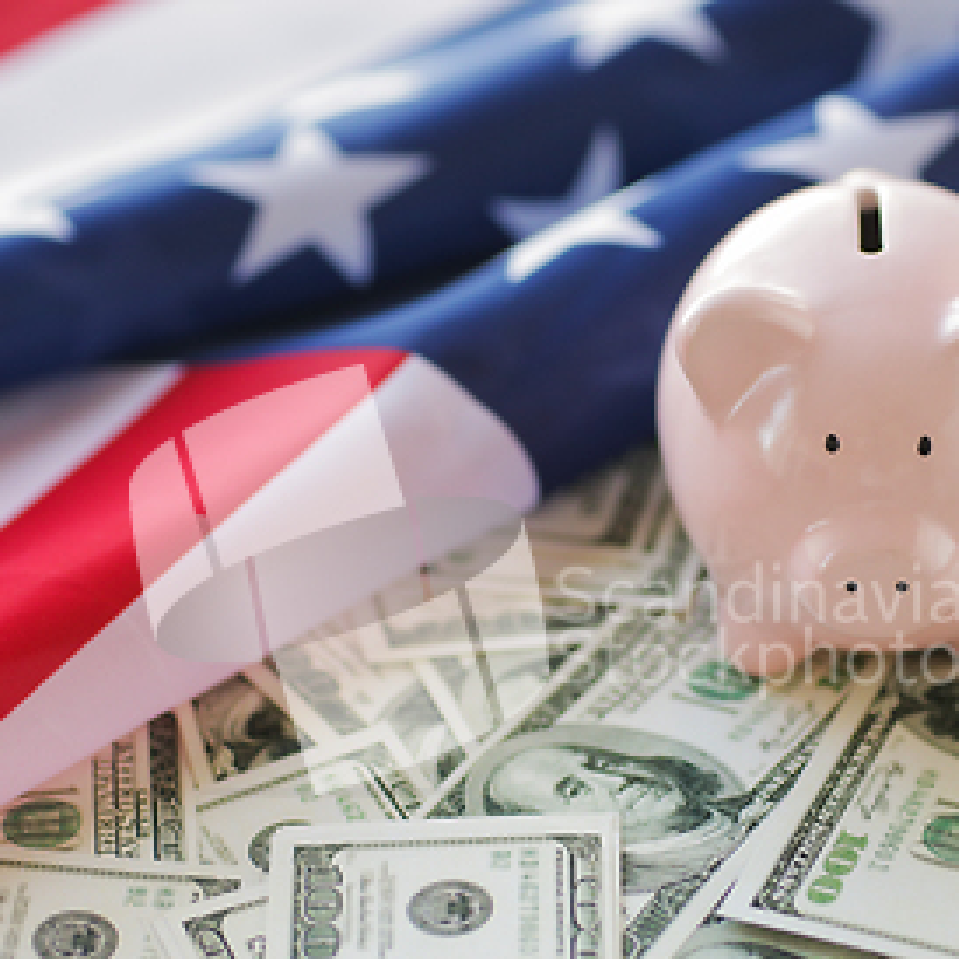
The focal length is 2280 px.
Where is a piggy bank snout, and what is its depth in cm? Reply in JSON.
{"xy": [880, 558], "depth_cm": 48.2}
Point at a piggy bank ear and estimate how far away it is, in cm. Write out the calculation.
Pixel: (740, 344)
Edges: (691, 379), (799, 299)
Apparent span = sqrt((799 - 691)^2 + (379 - 299)^2) = 134 px
Physical span ≈ 2.8 cm
Depth = focal length * physical span / apparent span = 2280 * 2.8 / 134 = 47.6 cm
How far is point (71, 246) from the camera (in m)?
0.585
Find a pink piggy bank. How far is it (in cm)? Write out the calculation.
Pixel: (873, 425)
Edges: (869, 173), (876, 649)
Apparent span = sqrt((876 - 869)^2 + (649 - 173)^2) = 476 px
Physical span ≈ 10.1 cm
Depth = focal length * physical span / apparent span = 2280 * 10.1 / 476 = 48.4 cm
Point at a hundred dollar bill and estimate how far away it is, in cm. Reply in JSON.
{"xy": [957, 820], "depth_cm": 51.0}
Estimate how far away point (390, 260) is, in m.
0.629
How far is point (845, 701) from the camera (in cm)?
54.2
